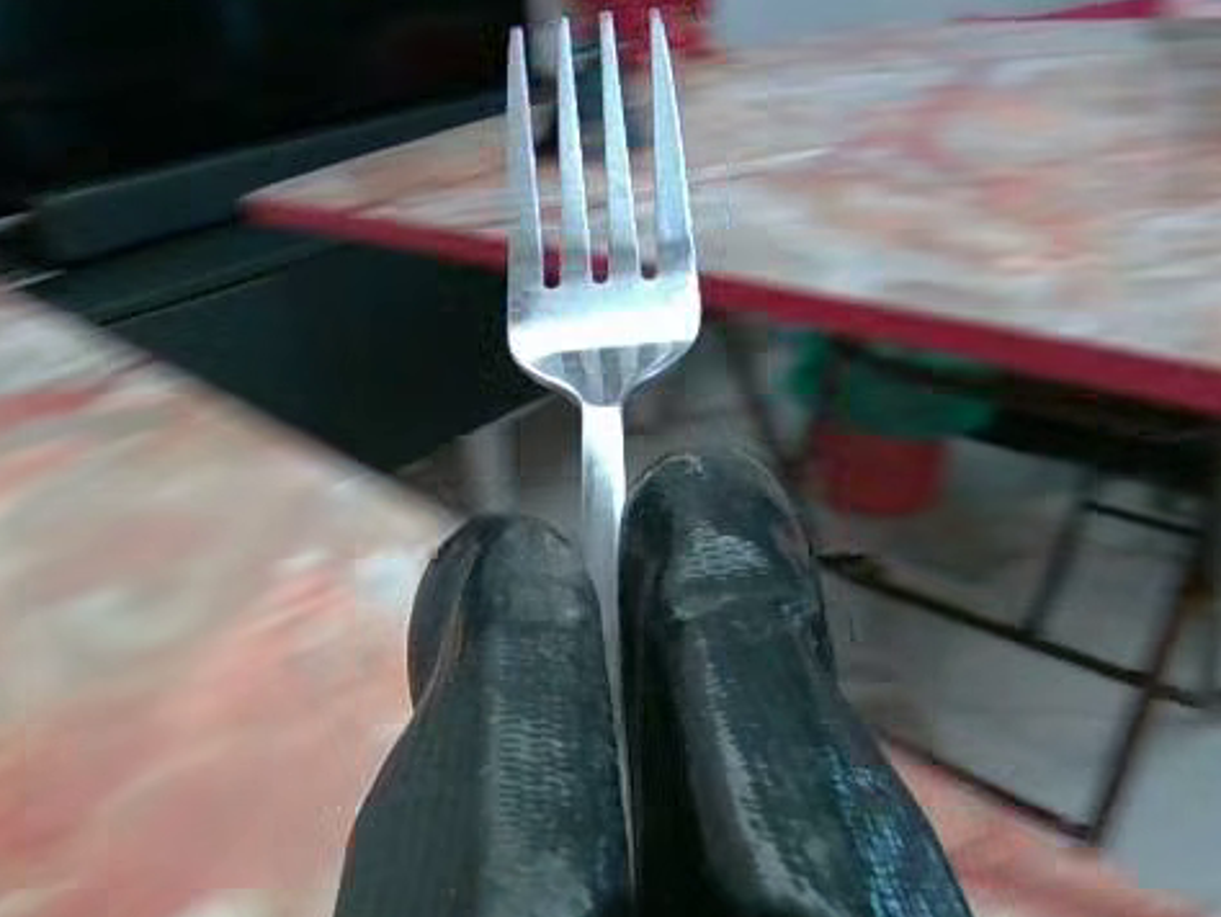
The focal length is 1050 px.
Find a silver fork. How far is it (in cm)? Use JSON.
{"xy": [591, 338], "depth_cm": 12.2}
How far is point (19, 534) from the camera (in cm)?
36.3
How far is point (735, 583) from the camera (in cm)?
7.5
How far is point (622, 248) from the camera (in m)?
0.128
